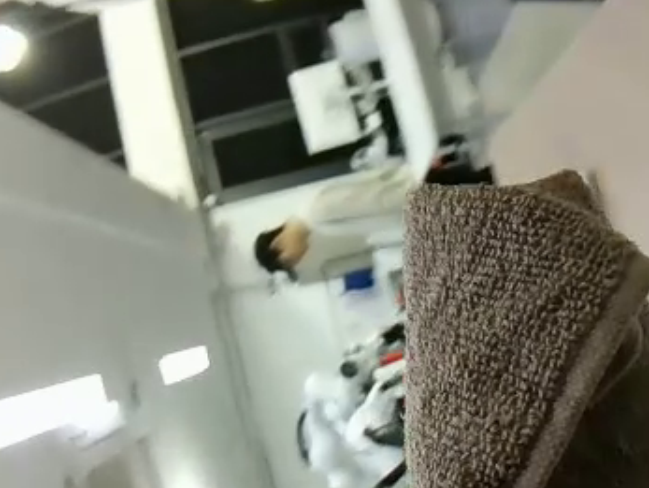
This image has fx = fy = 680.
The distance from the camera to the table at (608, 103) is 64 centimeters.
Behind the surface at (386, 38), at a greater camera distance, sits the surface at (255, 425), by 378 centimeters.
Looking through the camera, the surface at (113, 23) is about 557 centimeters away.
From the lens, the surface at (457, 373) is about 11 centimeters away.
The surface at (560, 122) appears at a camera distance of 79 centimeters.
